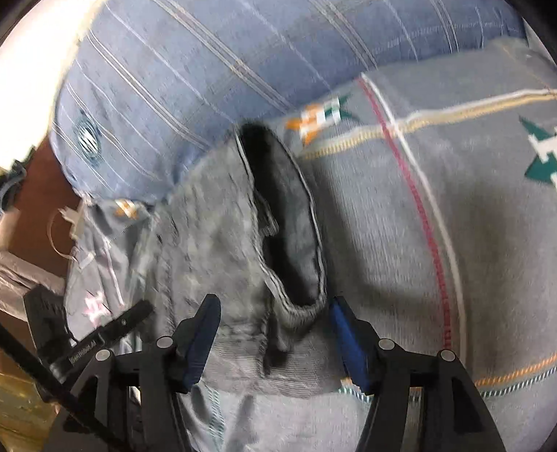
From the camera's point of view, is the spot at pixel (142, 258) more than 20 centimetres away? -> yes
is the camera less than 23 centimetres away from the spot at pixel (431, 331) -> yes
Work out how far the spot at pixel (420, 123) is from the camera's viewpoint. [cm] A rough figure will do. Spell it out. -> sixteen centimetres
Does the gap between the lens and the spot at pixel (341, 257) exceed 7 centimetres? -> yes
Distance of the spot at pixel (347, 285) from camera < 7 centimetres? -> no
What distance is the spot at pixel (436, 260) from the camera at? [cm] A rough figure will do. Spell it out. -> twelve centimetres
